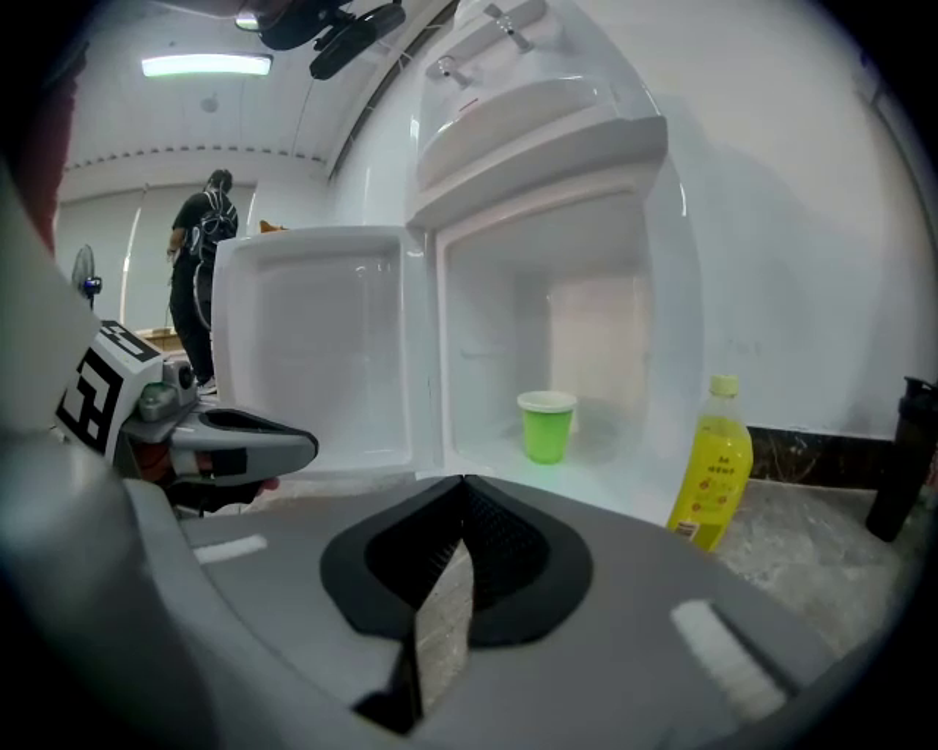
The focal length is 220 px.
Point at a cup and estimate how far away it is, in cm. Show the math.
Location: (547, 425)
Edge pixels: (523, 428), (569, 428)
Size in pixels = 569 - 523 = 46 px
Actual size ≈ 5.5 cm
Distance = focal length * actual size / size in pixels = 220 * 5.5 / 46 = 26.3 cm
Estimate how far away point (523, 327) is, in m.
0.377
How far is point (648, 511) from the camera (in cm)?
14.0
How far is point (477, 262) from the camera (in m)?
0.305
